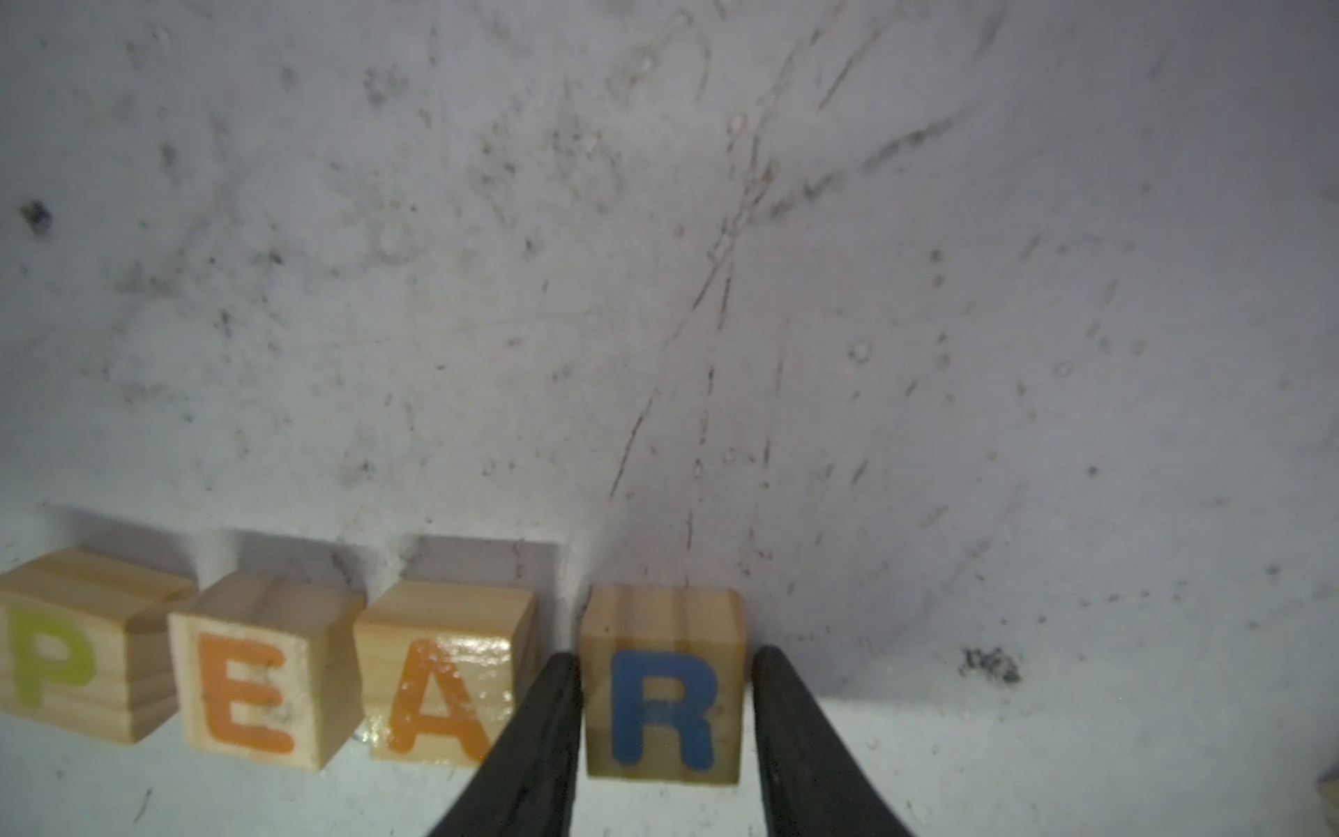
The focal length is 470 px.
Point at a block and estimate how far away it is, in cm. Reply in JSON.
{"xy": [662, 637], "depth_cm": 8.4}
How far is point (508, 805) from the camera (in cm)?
6.0
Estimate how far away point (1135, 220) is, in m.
0.076
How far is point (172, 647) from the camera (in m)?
0.091
